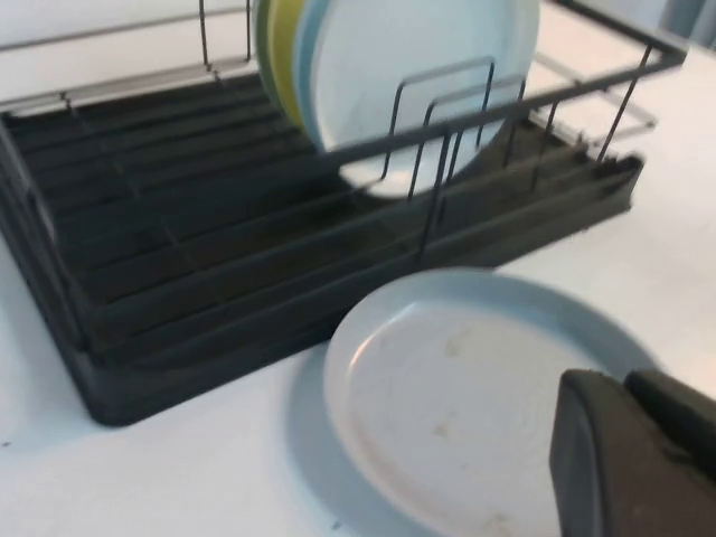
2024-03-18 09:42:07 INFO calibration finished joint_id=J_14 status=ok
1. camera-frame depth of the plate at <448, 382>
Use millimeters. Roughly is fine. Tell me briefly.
Looks like 383 mm.
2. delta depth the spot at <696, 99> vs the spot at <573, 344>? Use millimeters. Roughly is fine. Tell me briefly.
I'd say 260 mm.
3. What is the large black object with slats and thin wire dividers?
a dish rack
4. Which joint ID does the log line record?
J_14
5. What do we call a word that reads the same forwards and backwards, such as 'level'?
A word that reads the same in both directions is called a palindrome.
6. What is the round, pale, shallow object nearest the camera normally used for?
serving food
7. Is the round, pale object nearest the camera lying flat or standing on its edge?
lying flat
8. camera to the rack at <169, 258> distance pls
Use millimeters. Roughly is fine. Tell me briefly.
Somewhere near 429 mm.
